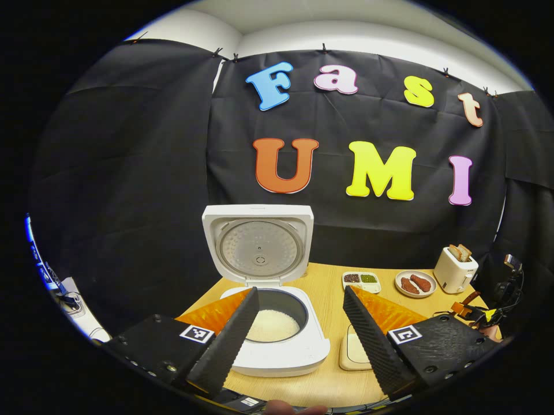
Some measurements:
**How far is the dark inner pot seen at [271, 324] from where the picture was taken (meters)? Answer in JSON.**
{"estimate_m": 0.371}

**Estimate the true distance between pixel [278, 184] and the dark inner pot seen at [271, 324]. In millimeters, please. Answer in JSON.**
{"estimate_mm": 673}

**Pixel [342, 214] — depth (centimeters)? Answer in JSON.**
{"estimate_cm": 79.2}

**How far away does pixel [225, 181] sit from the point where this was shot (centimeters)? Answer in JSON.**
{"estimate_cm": 90.9}

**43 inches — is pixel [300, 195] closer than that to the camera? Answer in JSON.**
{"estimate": true}

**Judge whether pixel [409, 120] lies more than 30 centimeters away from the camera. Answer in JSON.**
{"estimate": true}

